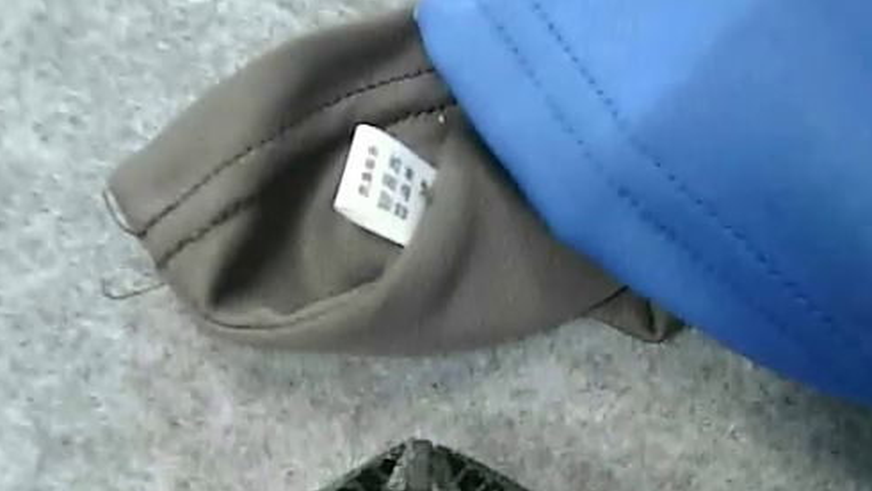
the small white tag, width
Give it in inches. Digits only.
0.6
What is the depth value of the small white tag? Give it in inches. Digits only.
4.7
